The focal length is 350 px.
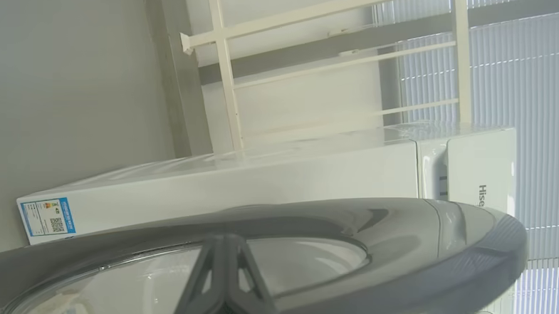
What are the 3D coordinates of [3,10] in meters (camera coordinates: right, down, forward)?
(-0.502, -0.273, 0.584)

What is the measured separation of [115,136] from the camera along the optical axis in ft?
2.723

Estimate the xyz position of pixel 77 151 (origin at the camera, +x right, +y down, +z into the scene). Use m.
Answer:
(-0.433, -0.013, 0.702)

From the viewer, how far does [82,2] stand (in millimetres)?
778

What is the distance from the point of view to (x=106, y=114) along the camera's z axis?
0.811 metres

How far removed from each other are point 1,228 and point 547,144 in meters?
1.361

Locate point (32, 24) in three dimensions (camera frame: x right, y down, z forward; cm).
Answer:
(-48.6, -26.5, 64.0)

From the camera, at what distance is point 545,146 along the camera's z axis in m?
1.078

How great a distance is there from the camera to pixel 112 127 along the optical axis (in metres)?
0.824

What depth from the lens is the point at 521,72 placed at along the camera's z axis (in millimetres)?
1044

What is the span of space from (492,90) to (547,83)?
0.440 feet

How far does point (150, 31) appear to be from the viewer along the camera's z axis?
1084 millimetres

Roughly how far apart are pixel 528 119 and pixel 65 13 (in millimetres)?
1237

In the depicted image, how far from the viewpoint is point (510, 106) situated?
107.0 centimetres

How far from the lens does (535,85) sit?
104.4 centimetres
